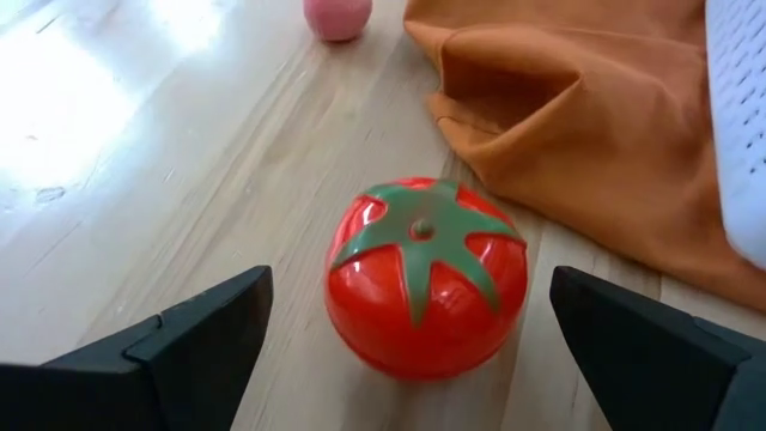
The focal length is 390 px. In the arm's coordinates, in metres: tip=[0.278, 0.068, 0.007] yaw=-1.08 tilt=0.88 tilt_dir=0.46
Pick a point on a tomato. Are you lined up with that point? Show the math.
Tomato: at (426, 278)
Going straight down, the gripper lands at: (421, 286)
Gap right in the picture ≈ -0.002 m
Gap up in the picture ≈ -0.007 m (measured parallel to the ground, though from here the point appears above the landing spot)
Picture right, in the arm's axes = (cos(yaw), sin(yaw)) = (cos(-1.08), sin(-1.08)) = (0.471, -0.882)
Picture up, in the arm's axes = (-sin(yaw), cos(yaw)) = (0.882, 0.471)
Move = gap right × picture right + gap up × picture up = -0.002 × (0.471, -0.882) + (-0.007) × (0.882, 0.471) = (-0.007, -0.002) m
New position = tip + move = (0.278, 0.068) + (-0.007, -0.002) = (0.271, 0.066) m
Length of the move = √((-0.007)² + (-0.002)²) = 0.007 m
Lined up (within 0.02 m)? 0.007 < 0.02, so yes
